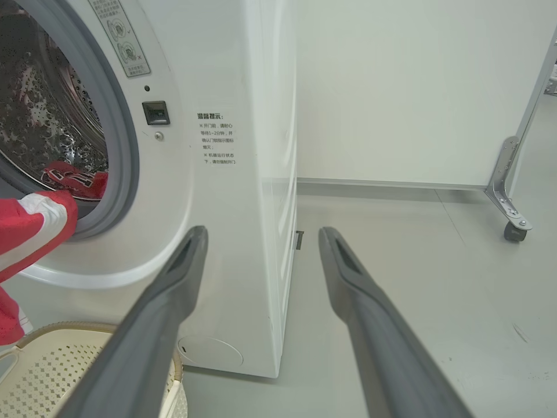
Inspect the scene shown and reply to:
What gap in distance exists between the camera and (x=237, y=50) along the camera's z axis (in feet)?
0.637

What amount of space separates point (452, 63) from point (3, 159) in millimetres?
919

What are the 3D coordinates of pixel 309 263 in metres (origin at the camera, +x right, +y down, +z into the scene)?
(0.075, 0.135, 0.716)

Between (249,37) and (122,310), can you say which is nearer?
(249,37)

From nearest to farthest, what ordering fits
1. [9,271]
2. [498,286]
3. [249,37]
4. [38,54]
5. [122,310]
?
[249,37], [9,271], [122,310], [38,54], [498,286]

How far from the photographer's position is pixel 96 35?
210 mm

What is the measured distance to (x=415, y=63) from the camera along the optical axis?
0.706 meters

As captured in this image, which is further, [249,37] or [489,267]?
[489,267]

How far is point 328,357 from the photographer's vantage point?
0.520 metres

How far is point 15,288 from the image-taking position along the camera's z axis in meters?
0.408

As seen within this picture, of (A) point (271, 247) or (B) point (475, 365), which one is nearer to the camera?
(A) point (271, 247)

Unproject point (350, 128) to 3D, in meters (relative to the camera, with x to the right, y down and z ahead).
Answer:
(0.200, -0.224, 0.818)

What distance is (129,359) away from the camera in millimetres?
55

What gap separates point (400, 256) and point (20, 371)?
0.783 meters

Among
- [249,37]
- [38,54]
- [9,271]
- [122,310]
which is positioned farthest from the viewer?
[38,54]

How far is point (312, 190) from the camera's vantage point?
1004mm

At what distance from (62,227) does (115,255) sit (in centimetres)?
8.0

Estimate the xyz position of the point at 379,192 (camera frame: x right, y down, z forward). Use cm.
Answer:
(33.3, -5.5, 98.7)

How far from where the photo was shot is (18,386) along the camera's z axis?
376 mm

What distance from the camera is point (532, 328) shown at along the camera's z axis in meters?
0.567

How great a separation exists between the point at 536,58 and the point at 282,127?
0.694 meters

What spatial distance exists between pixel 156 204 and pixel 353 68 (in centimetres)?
63.5

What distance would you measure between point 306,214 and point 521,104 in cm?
60.1
